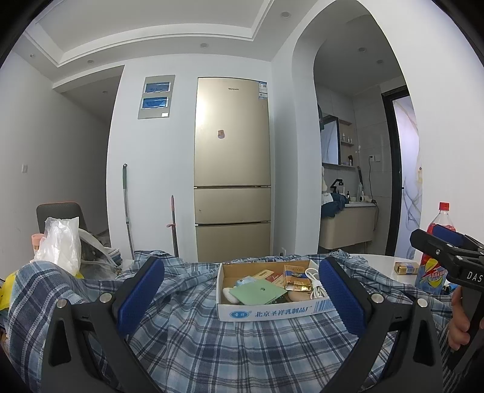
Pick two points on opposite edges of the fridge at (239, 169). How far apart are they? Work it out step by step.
Real size ≈ 51.7 cm
Endpoints: (194, 169), (270, 169)
Size in the image = 270 - 194 = 76 px
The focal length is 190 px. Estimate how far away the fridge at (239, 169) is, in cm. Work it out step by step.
Depth = focal length × real size / size in the image = 190 × 51.7 / 76 = 129.2 cm
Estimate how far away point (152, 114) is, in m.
1.513
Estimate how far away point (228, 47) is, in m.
1.453
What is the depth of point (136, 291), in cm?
7.3
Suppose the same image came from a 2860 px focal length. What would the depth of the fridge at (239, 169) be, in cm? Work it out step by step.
Depth = focal length × real size / size in the image = 2860 × 51.7 / 76 = 1945.6 cm
